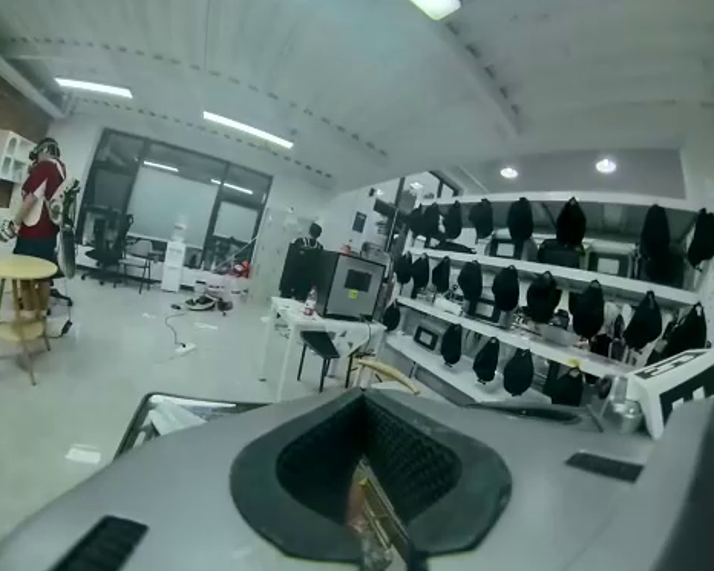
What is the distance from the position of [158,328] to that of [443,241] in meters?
2.977

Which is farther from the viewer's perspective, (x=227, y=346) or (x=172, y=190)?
(x=172, y=190)

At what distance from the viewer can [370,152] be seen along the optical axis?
10.011 ft

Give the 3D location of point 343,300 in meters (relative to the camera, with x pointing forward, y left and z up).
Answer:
(1.640, 0.093, -0.110)

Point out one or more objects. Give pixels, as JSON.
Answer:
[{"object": "person", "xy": [45, 189]}, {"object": "round table", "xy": [16, 273]}]

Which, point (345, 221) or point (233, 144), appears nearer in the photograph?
point (233, 144)

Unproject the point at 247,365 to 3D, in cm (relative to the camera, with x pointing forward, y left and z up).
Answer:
(202.8, 104.3, -76.6)

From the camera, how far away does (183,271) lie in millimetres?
3551

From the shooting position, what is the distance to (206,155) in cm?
352.3

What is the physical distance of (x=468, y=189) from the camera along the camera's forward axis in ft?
22.944

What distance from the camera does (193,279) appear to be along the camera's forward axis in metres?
3.646

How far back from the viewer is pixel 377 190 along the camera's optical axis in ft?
18.307

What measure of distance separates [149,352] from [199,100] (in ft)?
10.575

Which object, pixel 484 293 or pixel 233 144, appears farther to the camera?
pixel 233 144

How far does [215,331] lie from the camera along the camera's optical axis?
247.9 centimetres

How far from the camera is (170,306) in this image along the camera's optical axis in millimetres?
2694

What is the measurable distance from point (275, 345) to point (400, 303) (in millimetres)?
1615

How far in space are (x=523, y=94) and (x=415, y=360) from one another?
2.316 meters
